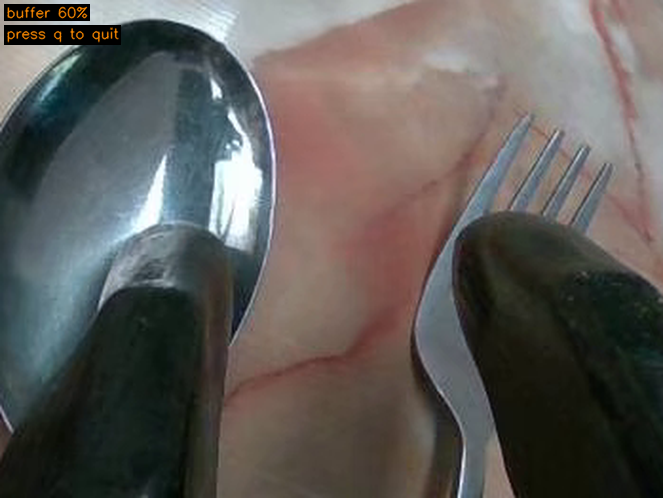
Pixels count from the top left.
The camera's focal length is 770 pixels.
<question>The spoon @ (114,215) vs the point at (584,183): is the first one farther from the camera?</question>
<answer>no</answer>
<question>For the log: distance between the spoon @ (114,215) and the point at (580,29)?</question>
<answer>Roughly 0.125 meters.</answer>
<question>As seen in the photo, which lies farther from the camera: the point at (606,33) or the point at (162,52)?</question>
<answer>I think the point at (606,33).</answer>
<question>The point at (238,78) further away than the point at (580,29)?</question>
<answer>no</answer>
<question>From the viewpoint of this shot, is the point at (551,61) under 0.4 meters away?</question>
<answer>yes</answer>
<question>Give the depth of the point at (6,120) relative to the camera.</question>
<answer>Roughly 0.107 meters from the viewpoint.</answer>
